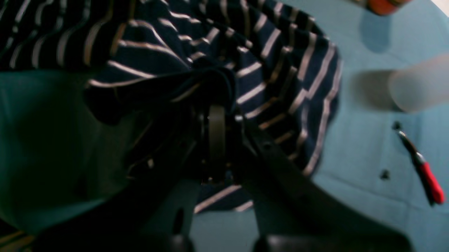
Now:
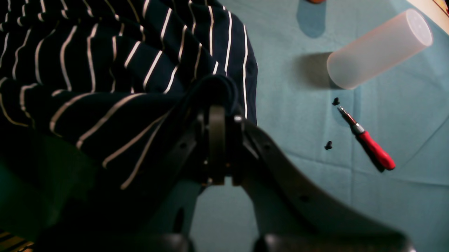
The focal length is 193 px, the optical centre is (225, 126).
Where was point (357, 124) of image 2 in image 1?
[417, 153]
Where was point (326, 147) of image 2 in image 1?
[382, 177]
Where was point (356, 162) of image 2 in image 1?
[413, 196]
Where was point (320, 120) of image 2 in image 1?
[376, 146]
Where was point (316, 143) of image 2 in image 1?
[371, 171]
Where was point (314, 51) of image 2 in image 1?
[376, 68]
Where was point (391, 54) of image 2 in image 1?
out of view
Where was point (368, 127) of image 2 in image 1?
[429, 157]
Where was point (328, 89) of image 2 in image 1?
[388, 111]
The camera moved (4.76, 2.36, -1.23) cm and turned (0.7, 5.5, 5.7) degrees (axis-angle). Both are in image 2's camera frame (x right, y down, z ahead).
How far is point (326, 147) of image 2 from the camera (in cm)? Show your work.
Same point in image 1: (382, 177)
Lens distortion: small
Without the rotation = (382, 177) rotated by (-0.7, -5.5, -5.7) degrees = (358, 162)
Shift in x = 358 - 326 = 32 px
Pixels from centre = 358 - 225 = 133 px
Depth = (focal length × move right - pixels from centre × move ahead) / shift = (193 × 4.76 - 133 × (-1.23)) / 32 = (918.68 - (-163.59)) / 32 = 1082.27 / 32 = 33.8 cm
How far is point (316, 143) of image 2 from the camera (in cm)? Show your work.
Same point in image 1: (371, 171)
Lens distortion: small
Without the rotation = (371, 171) rotated by (-0.7, -5.5, -5.7) degrees = (348, 158)
Shift in x = 348 - 316 = 32 px
Pixels from centre = 348 - 225 = 123 px
Depth = (focal length × move right - pixels from centre × move ahead) / shift = (193 × 4.76 - 123 × (-1.23)) / 32 = (918.68 - (-151.29)) / 32 = 1069.97 / 32 = 33.4 cm
